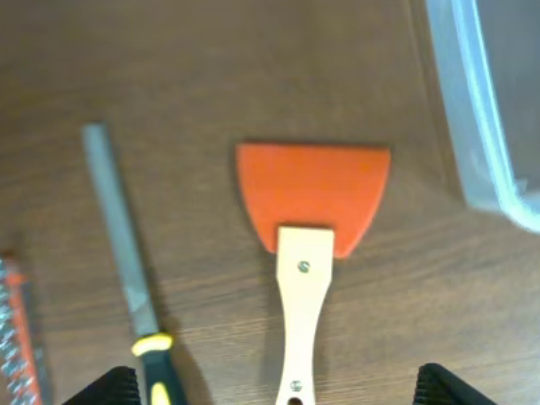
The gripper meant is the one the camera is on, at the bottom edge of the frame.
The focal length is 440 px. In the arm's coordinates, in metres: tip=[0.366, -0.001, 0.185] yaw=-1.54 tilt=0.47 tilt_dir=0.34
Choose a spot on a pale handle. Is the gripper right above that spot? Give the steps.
Pale handle: pixel (303, 252)
Where the gripper would land: (323, 286)
Offset right in the image ≈ -0.012 m
Offset up in the image ≈ 0.021 m
Image right, in the arm's axes = (cos(yaw), sin(yaw)) = (cos(-1.54), sin(-1.54)) = (0.031, -1.000)
Image up, in the arm's axes = (-sin(yaw), cos(yaw)) = (1.000, 0.031)
Move = offset right * image right + offset up * image up = -0.012 * (0.031, -1.000) + 0.021 * (1.000, 0.031) = (0.021, 0.013) m
New position = tip + move = (0.366, -0.001) + (0.021, 0.013) = (0.387, 0.012) m
Distance to move = sqrt(0.021^2 + 0.013^2) = 0.025 m
Lined up (within 0.02 m)? 0.025 >= 0.02, so no
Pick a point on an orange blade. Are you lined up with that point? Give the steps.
Orange blade: pixel (310, 185)
Where the gripper would land: (323, 286)
Offset right in the image ≈ -0.009 m
Offset up in the image ≈ 0.064 m
Image right, in the arm's axes = (cos(yaw), sin(yaw)) = (cos(-1.54), sin(-1.54)) = (0.031, -1.000)
Image up, in the arm's axes = (-sin(yaw), cos(yaw)) = (1.000, 0.031)
Move = offset right * image right + offset up * image up = -0.009 * (0.031, -1.000) + 0.064 * (1.000, 0.031) = (0.064, 0.011) m
New position = tip + move = (0.366, -0.001) + (0.064, 0.011) = (0.430, 0.010) m
Distance to move = sqrt(0.064^2 + 0.011^2) = 0.065 m
Lined up (within 0.02 m)? 0.065 >= 0.02, so no
